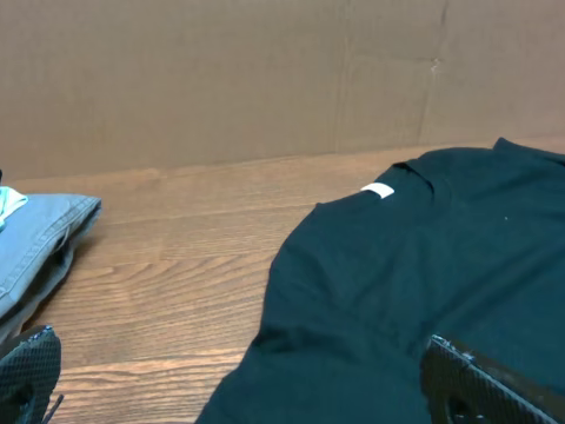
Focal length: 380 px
Q: Would you say the black garment located at (473, 259) is less than 600 mm from the gripper's fingertips?
1. No
2. Yes
A: 2.
